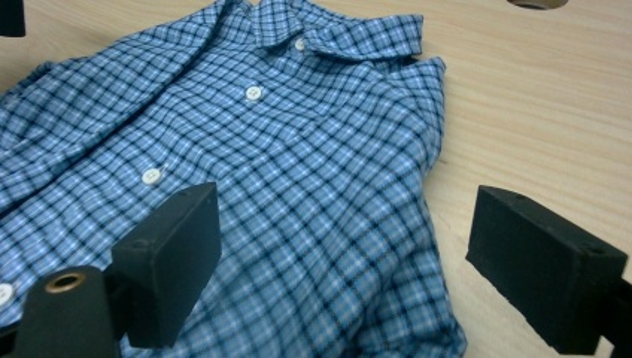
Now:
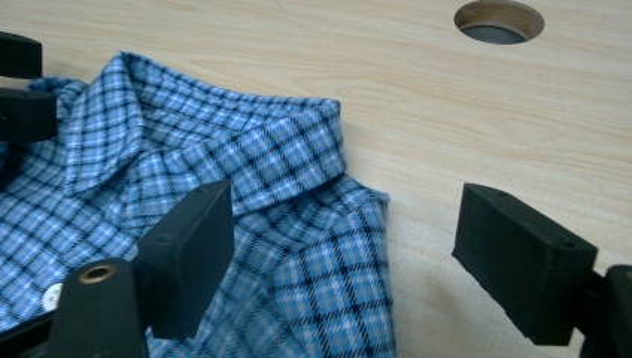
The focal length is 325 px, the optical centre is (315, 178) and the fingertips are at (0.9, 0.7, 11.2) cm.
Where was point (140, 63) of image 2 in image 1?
out of view
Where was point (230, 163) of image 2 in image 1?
[358, 35]
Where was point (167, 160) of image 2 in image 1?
[320, 33]
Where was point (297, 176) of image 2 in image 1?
[395, 47]
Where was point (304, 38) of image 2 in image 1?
out of view
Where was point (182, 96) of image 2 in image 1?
[316, 15]
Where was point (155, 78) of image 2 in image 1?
[298, 4]
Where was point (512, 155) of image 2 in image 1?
[527, 63]
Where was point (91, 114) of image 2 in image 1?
[264, 15]
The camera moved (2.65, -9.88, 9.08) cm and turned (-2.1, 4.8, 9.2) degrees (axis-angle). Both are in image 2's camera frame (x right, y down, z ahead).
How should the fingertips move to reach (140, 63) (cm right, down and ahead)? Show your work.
Match in image 1: out of view, so can't triangulate
Estimated depth ≈ 18.0 cm
Right of the camera = (x − centre x) × depth / focal length = (140 − 315) × 18.0 / 325 = -9.7 cm
Down from the camera = (y − centre y) × depth / focal length = (63 − 178) × 18.0 / 325 = -6.4 cm
From the fingertips = (right, down, depth) − fingertips = (-9.7, -6.4, 18.0) − (0.9, 0.7, 11.2) = (-10.6, -7.1, 6.8) cm
Between the fingers? no
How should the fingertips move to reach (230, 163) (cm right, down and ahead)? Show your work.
Match in image 1: (358, 35)
Lens distortion: small
With the camera's turn undone = (358, 35) rotated by (2.1, -4.8, -9.2) degrees = (307, 18)
Parallax in y = 18 − 163 = -145 px
Pixels from centre = 18 − 178 = -160 px
Depth = (focal length × move down − pixels from centre × move ahead) / parallax = (325 × (-9.88) − (-160) × 9.08) / (-145) = (-3211 − (-1452.8)) / (-145) = -1758.2 / (-145) = 12.1 cm
Right of the camera = (x − centre x) × depth / focal length = (230 − 315) × 12.1 / 325 = -3.2 cm
Down from the camera = (y − centre y) × depth / focal length = (163 − 178) × 12.1 / 325 = -0.6 cm
From the fingertips = (right, down, depth) − fingertips = (-3.2, -0.6, 12.1) − (0.9, 0.7, 11.2) = (-4.1, -1.3, 0.9) cm
Between the fingers? maybe
